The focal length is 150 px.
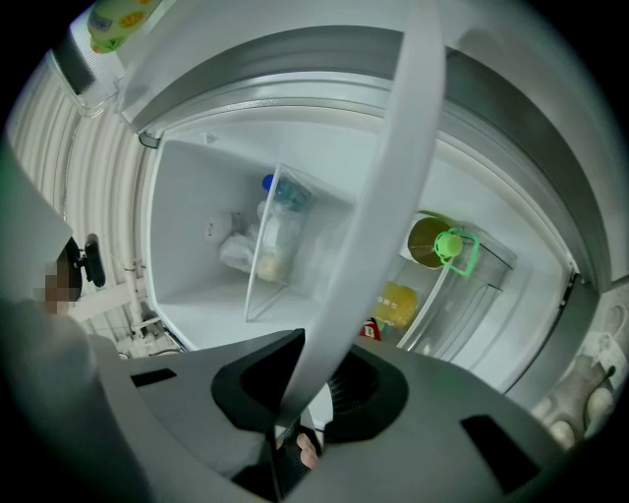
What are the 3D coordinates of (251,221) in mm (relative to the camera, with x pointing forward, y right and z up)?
(561, -250, 129)

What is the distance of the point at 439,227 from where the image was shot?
0.21 meters

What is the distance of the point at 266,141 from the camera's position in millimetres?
192

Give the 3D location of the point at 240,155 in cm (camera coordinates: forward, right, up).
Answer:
(27.0, -15.9, 21.3)

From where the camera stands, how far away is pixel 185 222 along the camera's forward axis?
12.49 inches

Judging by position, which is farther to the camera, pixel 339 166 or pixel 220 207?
pixel 220 207

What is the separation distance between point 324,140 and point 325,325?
195 mm

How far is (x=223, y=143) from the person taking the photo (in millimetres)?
217

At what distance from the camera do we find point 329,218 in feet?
1.79

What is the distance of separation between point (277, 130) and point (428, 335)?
478 mm

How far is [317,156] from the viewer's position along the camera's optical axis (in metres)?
0.21

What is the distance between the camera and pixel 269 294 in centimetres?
53.8

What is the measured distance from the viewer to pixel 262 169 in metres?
0.34

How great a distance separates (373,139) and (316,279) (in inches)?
20.64

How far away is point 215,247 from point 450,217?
0.61 m

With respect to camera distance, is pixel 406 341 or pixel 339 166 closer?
pixel 339 166

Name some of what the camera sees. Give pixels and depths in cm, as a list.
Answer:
- strip (393, 195): 4.2 cm

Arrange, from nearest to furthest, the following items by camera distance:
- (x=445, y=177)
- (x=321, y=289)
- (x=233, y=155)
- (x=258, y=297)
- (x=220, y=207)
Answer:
(x=445, y=177) < (x=233, y=155) < (x=220, y=207) < (x=258, y=297) < (x=321, y=289)
